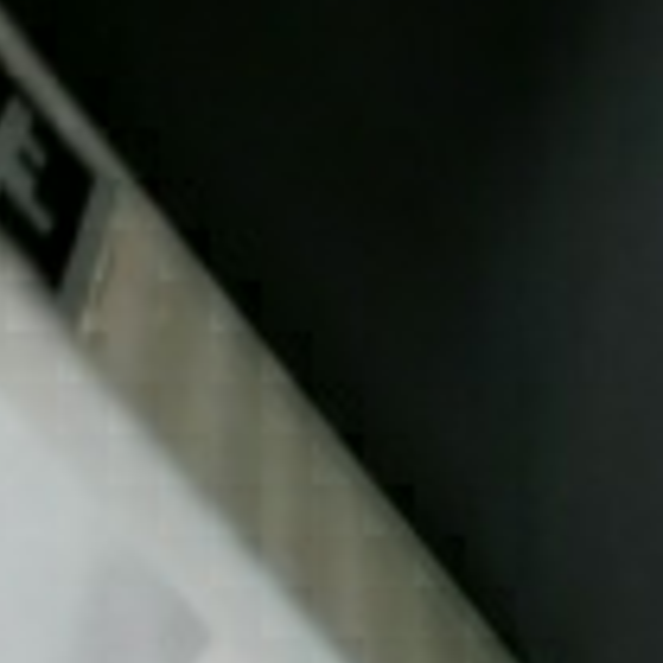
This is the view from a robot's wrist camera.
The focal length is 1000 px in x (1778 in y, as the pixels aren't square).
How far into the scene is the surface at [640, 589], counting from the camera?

138 millimetres

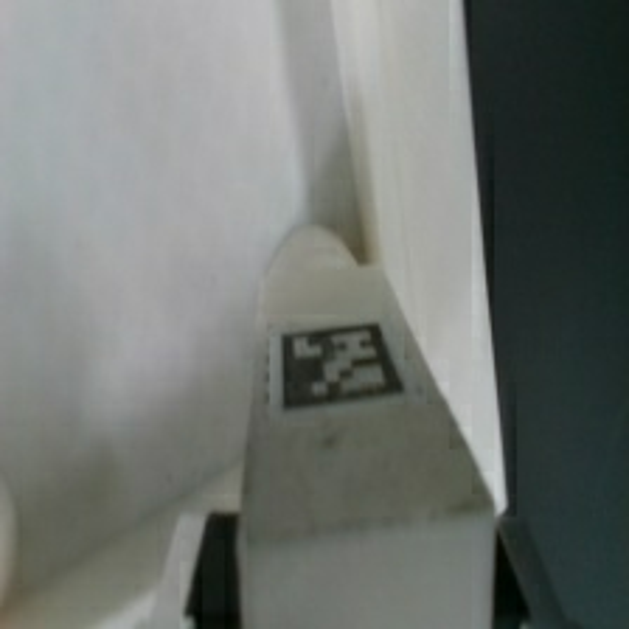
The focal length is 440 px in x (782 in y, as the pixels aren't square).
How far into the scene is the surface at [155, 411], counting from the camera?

140 millimetres

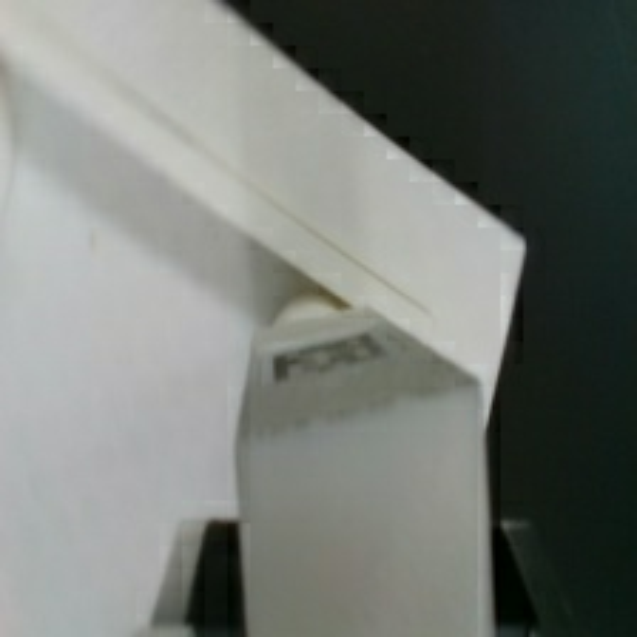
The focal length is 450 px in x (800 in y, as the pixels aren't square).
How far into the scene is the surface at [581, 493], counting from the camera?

161 millimetres

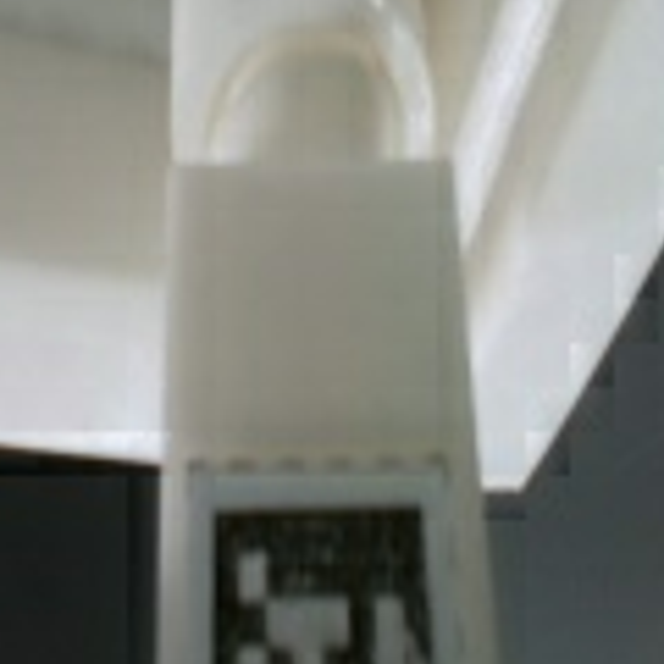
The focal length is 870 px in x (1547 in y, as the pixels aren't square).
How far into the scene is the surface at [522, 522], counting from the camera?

220 millimetres

